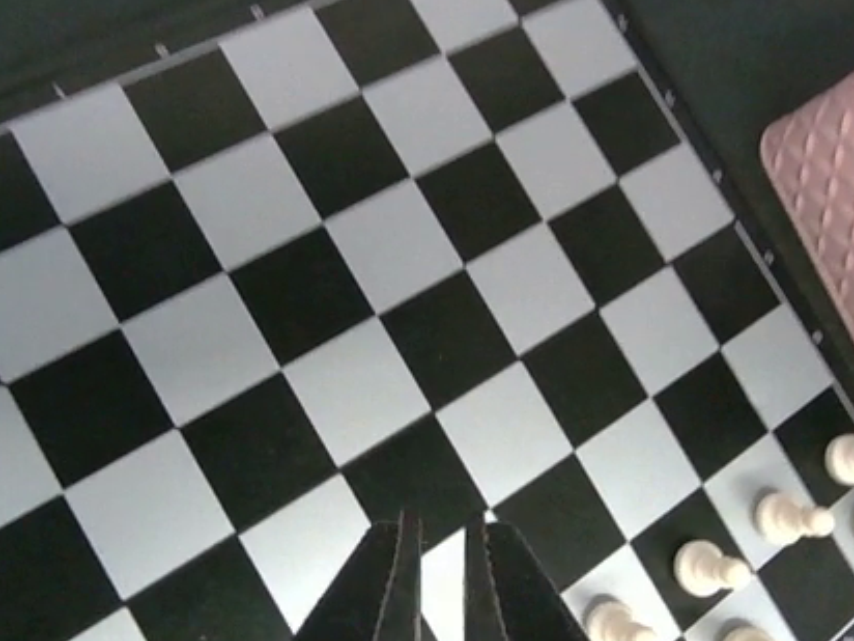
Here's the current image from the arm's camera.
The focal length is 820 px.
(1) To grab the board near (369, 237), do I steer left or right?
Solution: left
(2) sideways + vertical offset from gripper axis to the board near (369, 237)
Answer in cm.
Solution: left by 2.4cm / down by 2.1cm
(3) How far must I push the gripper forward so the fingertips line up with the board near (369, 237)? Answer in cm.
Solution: ~15.1cm
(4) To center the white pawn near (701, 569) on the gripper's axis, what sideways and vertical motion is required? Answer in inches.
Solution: right by 2.9in / down by 4.2in
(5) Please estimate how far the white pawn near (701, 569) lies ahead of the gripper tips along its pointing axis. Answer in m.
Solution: ~0.106m
